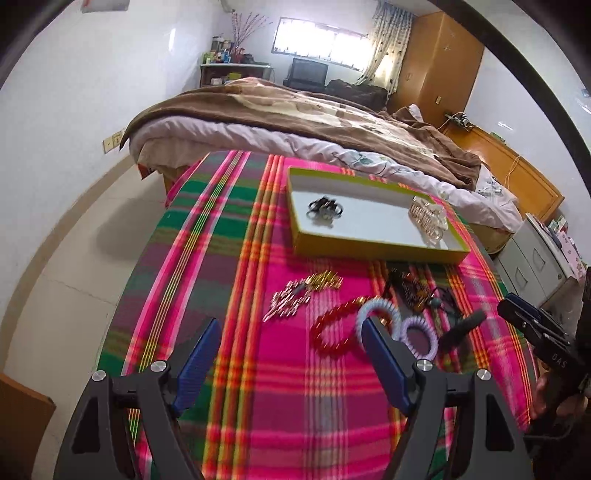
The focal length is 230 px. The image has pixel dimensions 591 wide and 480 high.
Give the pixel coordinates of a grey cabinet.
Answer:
[532, 266]

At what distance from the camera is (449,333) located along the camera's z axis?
18.0 centimetres

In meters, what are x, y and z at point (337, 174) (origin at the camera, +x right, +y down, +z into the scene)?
(0.070, -0.132, 0.337)

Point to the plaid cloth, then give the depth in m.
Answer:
(296, 406), 0.143 m

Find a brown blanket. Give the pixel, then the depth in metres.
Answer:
(296, 111), 0.912 metres

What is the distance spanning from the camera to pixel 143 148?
577mm

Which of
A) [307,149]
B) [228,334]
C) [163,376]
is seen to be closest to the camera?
[163,376]

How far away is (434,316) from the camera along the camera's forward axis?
0.735 feet

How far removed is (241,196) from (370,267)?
19.4 centimetres

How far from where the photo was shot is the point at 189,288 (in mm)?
192

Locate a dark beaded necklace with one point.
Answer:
(417, 288)

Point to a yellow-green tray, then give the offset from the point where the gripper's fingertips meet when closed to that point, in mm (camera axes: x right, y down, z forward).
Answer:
(373, 248), offset (91, -45, 114)

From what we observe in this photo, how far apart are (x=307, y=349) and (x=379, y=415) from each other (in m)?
0.09

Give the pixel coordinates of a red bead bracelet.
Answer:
(329, 332)

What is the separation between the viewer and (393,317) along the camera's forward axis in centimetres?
19.9

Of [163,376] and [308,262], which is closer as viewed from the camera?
[163,376]

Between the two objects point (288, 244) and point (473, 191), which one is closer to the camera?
point (288, 244)

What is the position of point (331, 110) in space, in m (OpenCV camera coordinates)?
(0.217, -0.836, 1.081)

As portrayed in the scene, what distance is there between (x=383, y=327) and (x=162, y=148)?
31.00 inches

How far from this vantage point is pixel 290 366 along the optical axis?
0.16m

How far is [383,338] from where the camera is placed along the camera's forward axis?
93 millimetres

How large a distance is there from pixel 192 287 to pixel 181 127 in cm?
62.0

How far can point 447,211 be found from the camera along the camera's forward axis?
0.43m
